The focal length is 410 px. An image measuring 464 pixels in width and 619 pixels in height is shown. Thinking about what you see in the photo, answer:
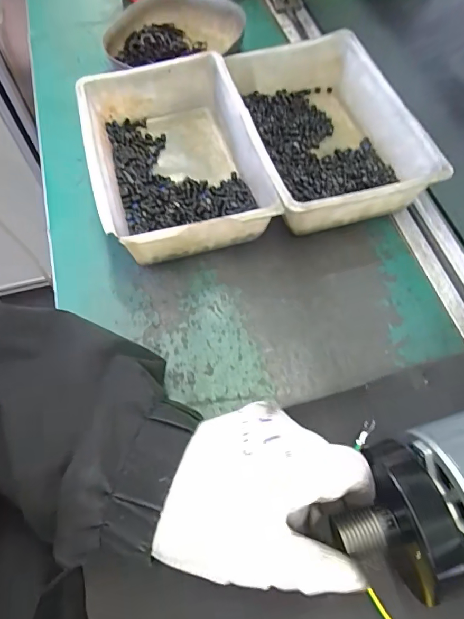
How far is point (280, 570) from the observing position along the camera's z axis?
0.672 feet

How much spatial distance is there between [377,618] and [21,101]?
81.6 cm

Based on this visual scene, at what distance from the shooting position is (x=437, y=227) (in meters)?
0.363

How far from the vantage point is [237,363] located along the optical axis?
1.042 feet

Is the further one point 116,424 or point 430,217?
point 430,217

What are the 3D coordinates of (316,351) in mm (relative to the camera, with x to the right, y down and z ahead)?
(66, 32, 320)

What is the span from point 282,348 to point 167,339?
9.0cm

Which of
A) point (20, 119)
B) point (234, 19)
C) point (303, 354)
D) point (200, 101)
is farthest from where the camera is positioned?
point (20, 119)

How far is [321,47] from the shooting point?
40.4cm

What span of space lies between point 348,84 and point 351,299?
241 mm

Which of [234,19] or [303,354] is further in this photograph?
[234,19]

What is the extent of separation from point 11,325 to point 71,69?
0.360 meters

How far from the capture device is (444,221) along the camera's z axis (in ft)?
1.200

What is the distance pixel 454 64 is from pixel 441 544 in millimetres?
476

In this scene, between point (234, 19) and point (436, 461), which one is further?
point (234, 19)

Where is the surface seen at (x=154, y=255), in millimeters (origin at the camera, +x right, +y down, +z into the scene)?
(-63, -44, 336)

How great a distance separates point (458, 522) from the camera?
21.0 cm

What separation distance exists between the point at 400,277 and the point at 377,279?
0.019m

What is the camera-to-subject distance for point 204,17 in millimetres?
481

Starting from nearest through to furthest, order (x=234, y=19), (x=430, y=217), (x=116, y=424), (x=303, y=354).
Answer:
(x=116, y=424)
(x=303, y=354)
(x=430, y=217)
(x=234, y=19)

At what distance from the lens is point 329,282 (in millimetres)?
346

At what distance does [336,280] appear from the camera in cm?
34.6

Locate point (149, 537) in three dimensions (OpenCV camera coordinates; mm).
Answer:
(-38, 107, 195)
